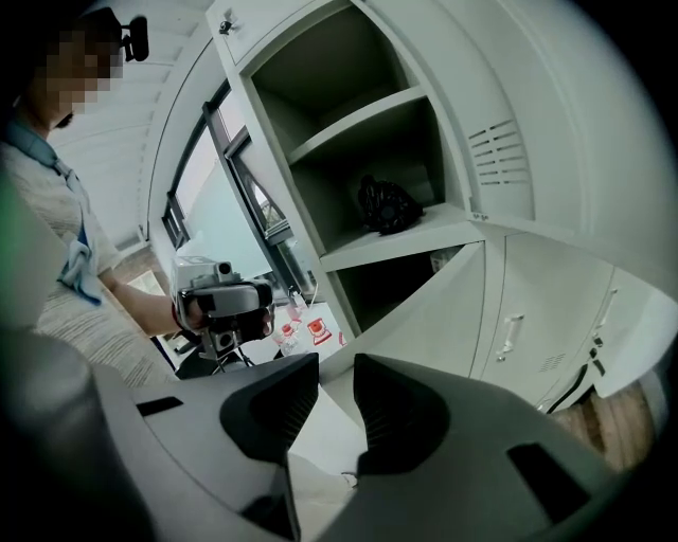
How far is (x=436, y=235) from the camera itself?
0.197 metres

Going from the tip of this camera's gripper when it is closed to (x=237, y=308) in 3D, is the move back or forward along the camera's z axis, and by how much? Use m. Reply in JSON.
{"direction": "forward", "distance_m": 0.041}

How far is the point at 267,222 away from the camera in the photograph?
4.202 feet

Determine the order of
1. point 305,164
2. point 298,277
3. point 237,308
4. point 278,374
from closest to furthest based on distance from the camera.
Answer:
point 278,374, point 237,308, point 305,164, point 298,277

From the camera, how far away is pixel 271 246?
133.6 centimetres

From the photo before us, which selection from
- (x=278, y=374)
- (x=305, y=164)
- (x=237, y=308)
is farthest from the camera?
(x=305, y=164)

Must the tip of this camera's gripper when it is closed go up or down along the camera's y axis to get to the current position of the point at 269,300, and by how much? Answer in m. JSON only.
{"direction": "up", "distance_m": 0.023}

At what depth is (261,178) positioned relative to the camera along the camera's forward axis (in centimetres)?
112.6

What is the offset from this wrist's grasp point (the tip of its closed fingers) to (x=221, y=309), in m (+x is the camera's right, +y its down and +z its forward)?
(-0.115, -0.012, 0.042)

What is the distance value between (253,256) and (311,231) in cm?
149.5

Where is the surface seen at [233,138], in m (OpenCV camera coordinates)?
(-0.884, -1.154, 1.003)

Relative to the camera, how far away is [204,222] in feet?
5.435

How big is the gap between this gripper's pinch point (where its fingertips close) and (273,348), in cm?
139.9

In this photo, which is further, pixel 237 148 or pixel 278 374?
pixel 237 148

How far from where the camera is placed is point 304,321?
108.7 centimetres

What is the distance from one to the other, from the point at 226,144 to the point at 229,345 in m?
1.648

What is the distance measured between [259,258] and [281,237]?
461 mm

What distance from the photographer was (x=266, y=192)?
1164mm

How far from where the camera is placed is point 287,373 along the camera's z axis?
7.4 cm

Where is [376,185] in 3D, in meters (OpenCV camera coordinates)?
(0.064, -0.135, 0.231)

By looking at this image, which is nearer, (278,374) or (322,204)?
(278,374)

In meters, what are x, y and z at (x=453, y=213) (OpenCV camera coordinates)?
(0.202, -0.100, 0.230)

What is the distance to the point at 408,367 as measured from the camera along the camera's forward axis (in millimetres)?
75

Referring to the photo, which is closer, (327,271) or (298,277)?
(327,271)

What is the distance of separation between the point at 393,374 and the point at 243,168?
159.9cm

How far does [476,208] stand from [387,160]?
1.498 feet

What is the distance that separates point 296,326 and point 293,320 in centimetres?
9.5
